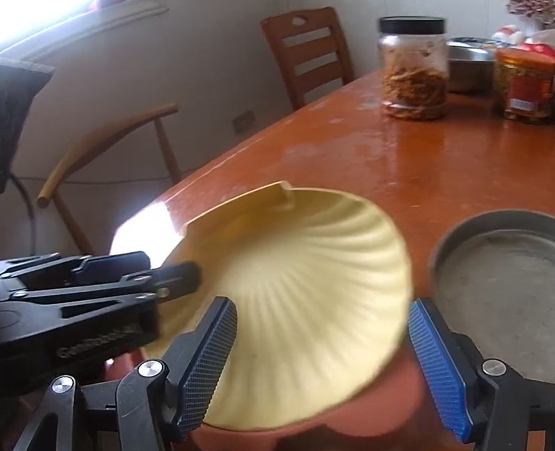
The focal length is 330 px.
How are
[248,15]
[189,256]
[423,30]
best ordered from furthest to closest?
[248,15] > [423,30] > [189,256]

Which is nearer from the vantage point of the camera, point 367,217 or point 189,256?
point 367,217

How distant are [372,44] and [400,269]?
129.3 cm

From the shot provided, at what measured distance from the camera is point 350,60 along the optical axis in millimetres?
1245

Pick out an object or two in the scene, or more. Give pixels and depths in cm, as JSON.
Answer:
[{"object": "steel pan", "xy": [529, 283], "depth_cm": 16.5}]

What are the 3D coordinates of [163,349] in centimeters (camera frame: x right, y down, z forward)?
(-6.8, 7.1, 17.2)

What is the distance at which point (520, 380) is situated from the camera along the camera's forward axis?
0.196ft

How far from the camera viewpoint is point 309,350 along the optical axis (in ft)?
0.499

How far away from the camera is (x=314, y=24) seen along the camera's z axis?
1102 millimetres

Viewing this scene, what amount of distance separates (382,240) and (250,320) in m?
0.085

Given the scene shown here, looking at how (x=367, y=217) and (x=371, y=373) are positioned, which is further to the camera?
(x=367, y=217)

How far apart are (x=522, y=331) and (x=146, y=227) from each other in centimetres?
32.5

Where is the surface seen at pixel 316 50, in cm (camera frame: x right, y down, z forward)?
(13.2, -66.8, 112.3)

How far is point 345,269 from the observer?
0.583 feet

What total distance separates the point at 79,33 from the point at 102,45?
0.291ft

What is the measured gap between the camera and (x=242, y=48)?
46.30 inches

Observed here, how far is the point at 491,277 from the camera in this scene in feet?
0.587

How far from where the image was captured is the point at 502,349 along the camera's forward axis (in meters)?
0.140
